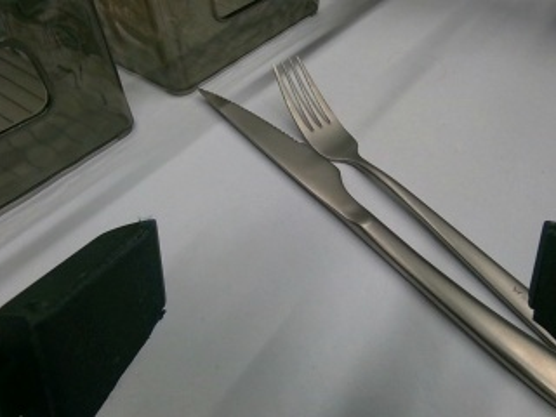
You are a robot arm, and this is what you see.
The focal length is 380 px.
What depth would a depth sensor at the camera report for the spot at 7,183? Roughly is fine.
~168 mm
Let me know the depth of the knife at 353,209. Roughly is fine.
~167 mm
is the camera less than 100 mm away from the spot at 280,237
Answer yes or no.
no
distance the knife at 353,209 and the spot at 7,183
Roughly is fine.
~148 mm
In this picture, how far from the camera is the spot at 51,92? Roughly is fine.
~163 mm
Can you tell how far the spot at 160,108 is from the camera? Roughly is fine.
~220 mm
Depth of the spot at 478,344 from the viewer? Roughly is fine.
~132 mm
Camera distance of the spot at 397,376? Roughly is fine.
~126 mm
